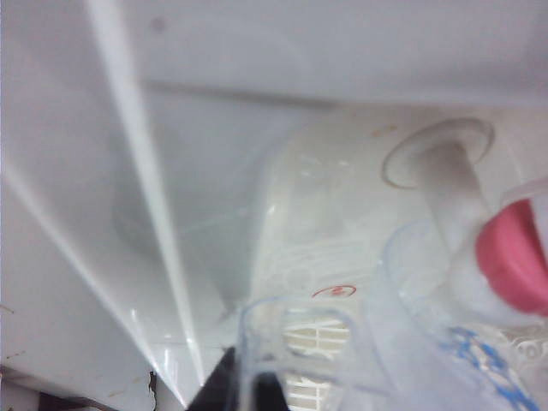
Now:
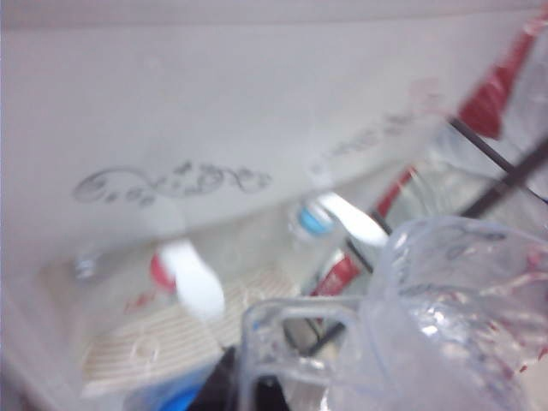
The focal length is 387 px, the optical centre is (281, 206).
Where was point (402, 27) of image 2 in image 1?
out of view
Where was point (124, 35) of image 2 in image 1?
out of view
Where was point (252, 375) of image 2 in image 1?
moved
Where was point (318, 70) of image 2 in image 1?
out of view
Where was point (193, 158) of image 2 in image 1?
out of view
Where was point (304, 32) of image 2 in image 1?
out of view
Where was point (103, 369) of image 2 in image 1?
hidden
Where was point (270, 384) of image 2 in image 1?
on the gripper
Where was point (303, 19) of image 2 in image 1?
out of view
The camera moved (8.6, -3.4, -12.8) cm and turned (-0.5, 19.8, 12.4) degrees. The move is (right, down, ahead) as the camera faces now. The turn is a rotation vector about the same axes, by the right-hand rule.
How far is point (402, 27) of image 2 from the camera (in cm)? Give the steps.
Match in image 1: out of view, so can't triangulate
Depth by eye ≈ 16.4 cm
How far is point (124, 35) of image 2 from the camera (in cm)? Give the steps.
Match in image 1: out of view, so can't triangulate
Depth by eye ≈ 10.6 cm
